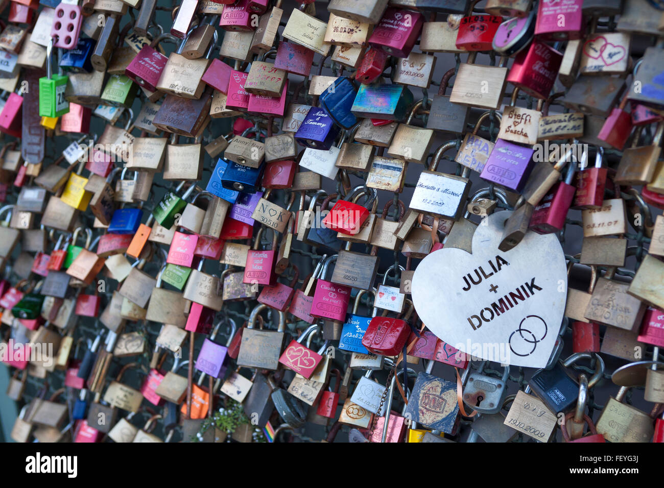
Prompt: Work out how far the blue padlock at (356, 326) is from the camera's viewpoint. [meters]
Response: around 0.849 meters

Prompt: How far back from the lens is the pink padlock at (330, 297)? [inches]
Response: around 33.4 inches

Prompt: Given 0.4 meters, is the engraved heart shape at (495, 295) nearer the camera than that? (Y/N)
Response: N

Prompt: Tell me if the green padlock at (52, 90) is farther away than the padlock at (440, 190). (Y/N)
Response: Y

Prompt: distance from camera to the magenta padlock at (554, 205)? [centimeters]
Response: around 72.6 centimeters

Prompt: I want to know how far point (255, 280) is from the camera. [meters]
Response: around 0.883 meters

